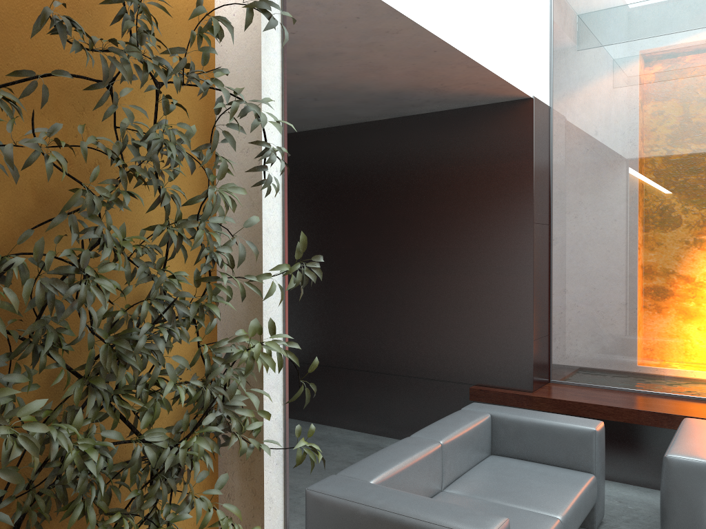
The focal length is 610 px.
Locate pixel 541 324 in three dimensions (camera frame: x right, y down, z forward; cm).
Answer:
(159, 51, 517)

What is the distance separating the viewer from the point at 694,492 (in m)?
3.20

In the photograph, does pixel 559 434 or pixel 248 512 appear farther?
pixel 559 434

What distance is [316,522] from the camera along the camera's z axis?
2776 mm

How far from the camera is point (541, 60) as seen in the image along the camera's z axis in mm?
5136

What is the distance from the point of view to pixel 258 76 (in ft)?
7.63

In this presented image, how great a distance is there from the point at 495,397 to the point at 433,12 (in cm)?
308

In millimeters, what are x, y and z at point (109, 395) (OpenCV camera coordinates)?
(-740, 397, 1856)

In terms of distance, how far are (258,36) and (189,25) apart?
0.90 ft

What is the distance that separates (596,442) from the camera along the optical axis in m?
3.78

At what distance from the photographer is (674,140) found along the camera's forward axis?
480cm

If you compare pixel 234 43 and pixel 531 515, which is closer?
pixel 234 43

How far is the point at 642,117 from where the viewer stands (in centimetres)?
492

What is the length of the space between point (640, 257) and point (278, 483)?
12.3 ft

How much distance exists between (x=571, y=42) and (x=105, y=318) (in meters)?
4.65

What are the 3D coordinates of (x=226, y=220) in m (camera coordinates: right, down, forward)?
(-0.44, -0.15, 2.10)

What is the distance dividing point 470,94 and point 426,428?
104 inches

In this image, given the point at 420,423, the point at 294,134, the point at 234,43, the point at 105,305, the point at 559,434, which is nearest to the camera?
the point at 105,305

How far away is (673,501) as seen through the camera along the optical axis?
3252mm

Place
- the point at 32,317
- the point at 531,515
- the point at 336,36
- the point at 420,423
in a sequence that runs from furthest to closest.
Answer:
the point at 420,423
the point at 336,36
the point at 531,515
the point at 32,317

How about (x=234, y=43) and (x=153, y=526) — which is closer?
(x=153, y=526)

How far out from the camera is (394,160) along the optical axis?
567 centimetres

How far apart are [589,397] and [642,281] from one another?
104 centimetres
